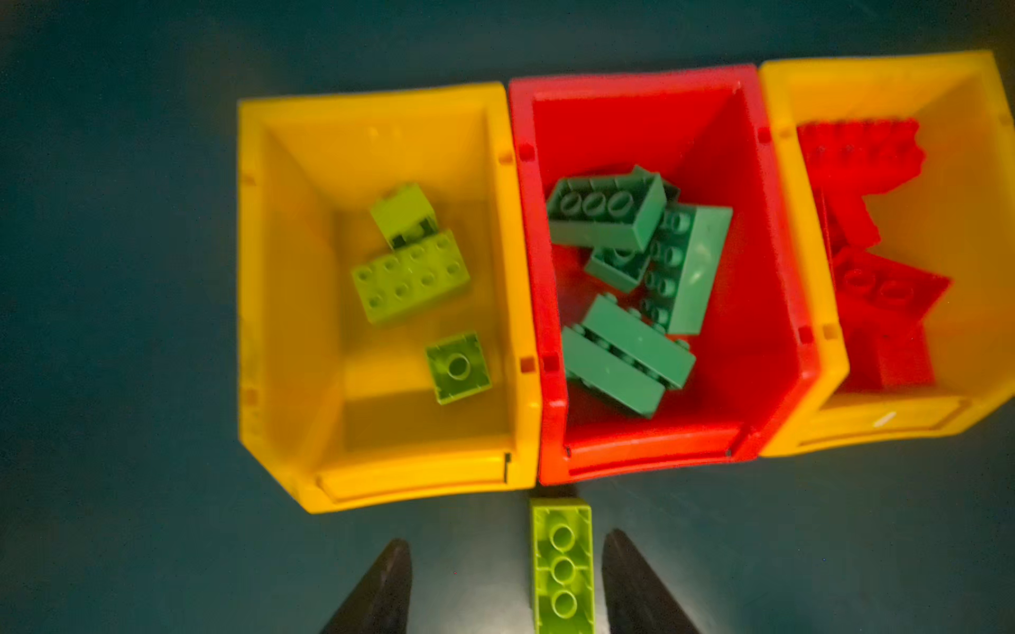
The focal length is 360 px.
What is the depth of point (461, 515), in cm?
21.4
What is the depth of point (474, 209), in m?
0.24
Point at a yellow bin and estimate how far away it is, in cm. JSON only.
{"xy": [347, 428], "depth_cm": 21.4}
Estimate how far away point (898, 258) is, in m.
0.21
